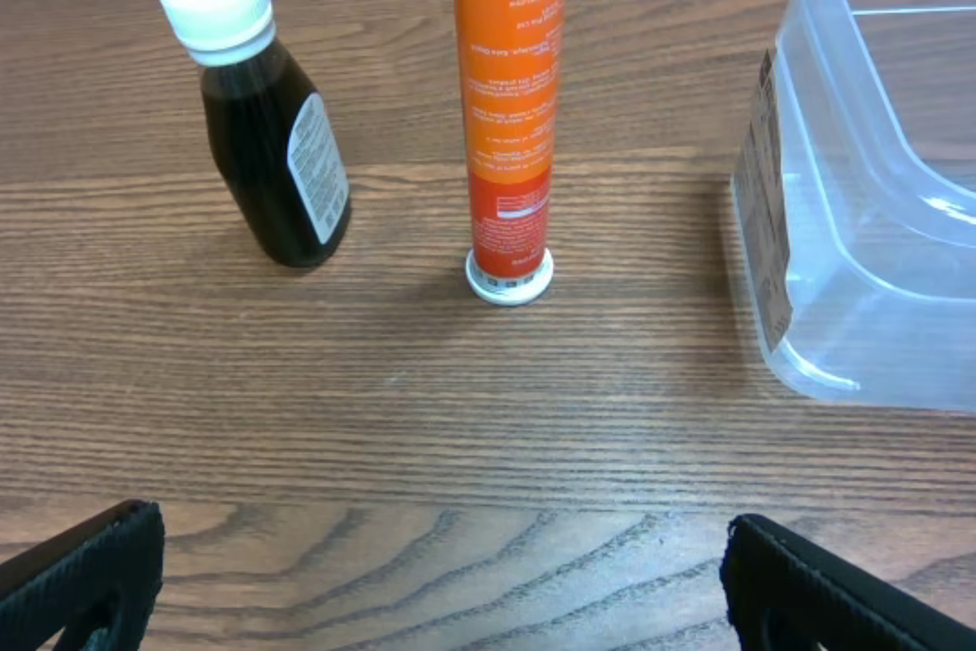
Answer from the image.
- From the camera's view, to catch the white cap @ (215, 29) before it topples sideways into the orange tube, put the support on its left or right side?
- right
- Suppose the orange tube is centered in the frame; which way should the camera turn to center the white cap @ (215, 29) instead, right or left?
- left
